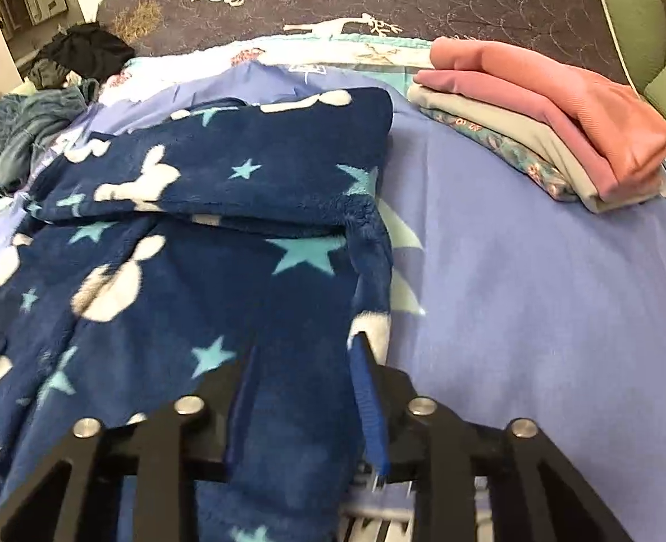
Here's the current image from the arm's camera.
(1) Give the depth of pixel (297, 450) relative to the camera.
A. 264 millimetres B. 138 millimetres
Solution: B
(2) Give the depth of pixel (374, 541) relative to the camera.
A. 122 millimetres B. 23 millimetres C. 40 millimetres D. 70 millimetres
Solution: A
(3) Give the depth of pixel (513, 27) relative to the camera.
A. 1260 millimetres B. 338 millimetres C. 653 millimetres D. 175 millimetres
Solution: C
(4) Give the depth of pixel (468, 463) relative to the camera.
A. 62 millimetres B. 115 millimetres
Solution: A
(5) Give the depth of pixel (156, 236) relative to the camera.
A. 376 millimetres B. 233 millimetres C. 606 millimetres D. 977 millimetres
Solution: B
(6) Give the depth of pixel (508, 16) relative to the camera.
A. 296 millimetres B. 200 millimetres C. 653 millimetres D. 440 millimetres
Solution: C
